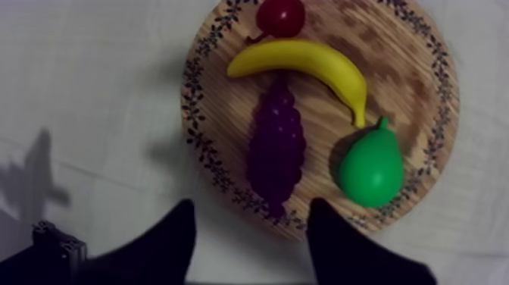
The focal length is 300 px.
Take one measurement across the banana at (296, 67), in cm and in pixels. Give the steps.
Actual size ≈ 12.4 cm
Edge pixels: (247, 48), (366, 95)
Apparent size = sqrt((366 - 247)^2 + (95 - 48)^2) = 128 px
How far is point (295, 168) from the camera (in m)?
0.262
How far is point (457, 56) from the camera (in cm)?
27.7
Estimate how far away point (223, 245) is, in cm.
32.4
